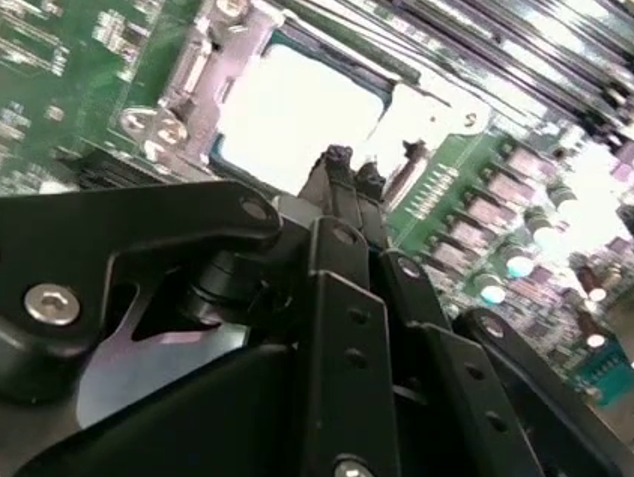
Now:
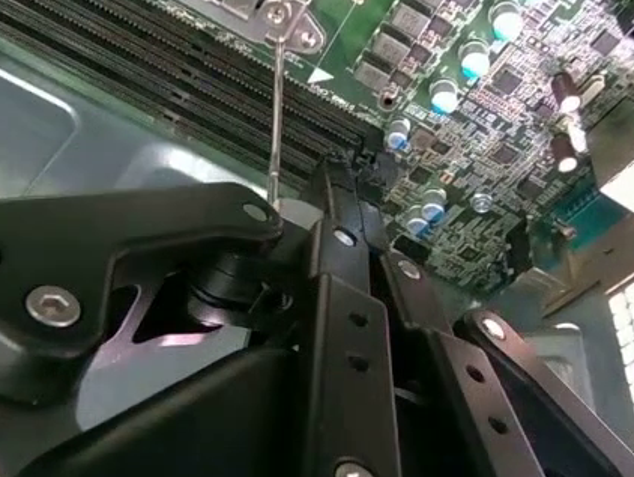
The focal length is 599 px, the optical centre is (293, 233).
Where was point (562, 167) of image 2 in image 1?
[591, 343]
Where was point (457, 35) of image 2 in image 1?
[501, 241]
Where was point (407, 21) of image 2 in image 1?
[463, 234]
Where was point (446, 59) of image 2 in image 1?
[492, 259]
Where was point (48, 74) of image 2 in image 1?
hidden
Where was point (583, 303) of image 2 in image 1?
hidden
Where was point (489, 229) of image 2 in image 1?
hidden
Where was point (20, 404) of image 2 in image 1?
on the gripper
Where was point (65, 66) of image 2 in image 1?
hidden
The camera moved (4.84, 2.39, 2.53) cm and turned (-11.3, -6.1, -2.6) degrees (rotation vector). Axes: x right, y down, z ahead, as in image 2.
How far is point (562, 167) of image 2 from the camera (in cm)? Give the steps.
Match in image 1: (591, 343)
Lens distortion: small
Without the rotation = (591, 343) rotated by (11.3, 6.1, 2.6) degrees = (666, 242)
Disparity in x = 666 − 562 = 104 px
Pixels from centre = 666 − 293 = 373 px
Depth = (focal length × move right − pixels from centre × move ahead) ÷ disparity = (599 × 4.84 − 373 × 2.53) ÷ 104 = (2899.16 − 943.69) ÷ 104 = 1955.47 ÷ 104 = 18.8 cm
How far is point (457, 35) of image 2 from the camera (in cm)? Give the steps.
Match in image 1: (501, 241)
Lens distortion: small
Without the rotation = (501, 241) rotated by (11.3, 6.1, 2.6) degrees = (582, 131)
Disparity in x = 582 − 457 = 125 px
Pixels from centre = 582 − 293 = 289 px
Depth = (focal length × move right − pixels from centre × move ahead) ÷ disparity = (599 × 4.84 − 289 × 2.53) ÷ 125 = (2899.16 − 731.17) ÷ 125 = 2167.99 ÷ 125 = 17.3 cm
